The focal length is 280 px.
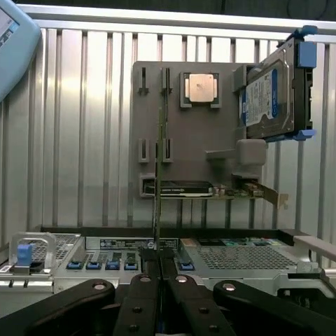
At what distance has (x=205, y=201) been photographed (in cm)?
45.3

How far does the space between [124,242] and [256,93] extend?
286 mm

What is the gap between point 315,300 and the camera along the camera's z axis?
0.392 meters

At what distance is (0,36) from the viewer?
379 mm

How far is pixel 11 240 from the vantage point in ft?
0.944

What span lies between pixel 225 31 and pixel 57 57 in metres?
0.272

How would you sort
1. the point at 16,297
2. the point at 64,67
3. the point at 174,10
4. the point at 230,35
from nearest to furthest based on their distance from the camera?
the point at 16,297 < the point at 64,67 < the point at 230,35 < the point at 174,10

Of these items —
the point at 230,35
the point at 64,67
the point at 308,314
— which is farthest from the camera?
the point at 230,35

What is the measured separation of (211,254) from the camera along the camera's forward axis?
14.09 inches

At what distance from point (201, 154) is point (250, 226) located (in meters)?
0.146

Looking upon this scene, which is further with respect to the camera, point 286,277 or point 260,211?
point 260,211

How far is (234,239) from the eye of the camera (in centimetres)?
44.2

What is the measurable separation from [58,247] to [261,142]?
285 millimetres

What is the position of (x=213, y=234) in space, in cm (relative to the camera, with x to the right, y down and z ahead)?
(7.1, 10.4, 44.0)

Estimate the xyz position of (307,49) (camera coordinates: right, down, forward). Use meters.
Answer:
(0.147, -0.125, 0.302)

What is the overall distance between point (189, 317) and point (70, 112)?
400 mm

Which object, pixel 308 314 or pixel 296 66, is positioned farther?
pixel 296 66

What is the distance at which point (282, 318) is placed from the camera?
8.3 cm

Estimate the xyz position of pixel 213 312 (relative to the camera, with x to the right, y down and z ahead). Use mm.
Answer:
(13, 43, 83)

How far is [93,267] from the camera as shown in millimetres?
286

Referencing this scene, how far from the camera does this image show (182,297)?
9.3 cm

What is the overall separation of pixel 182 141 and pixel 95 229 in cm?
19.2
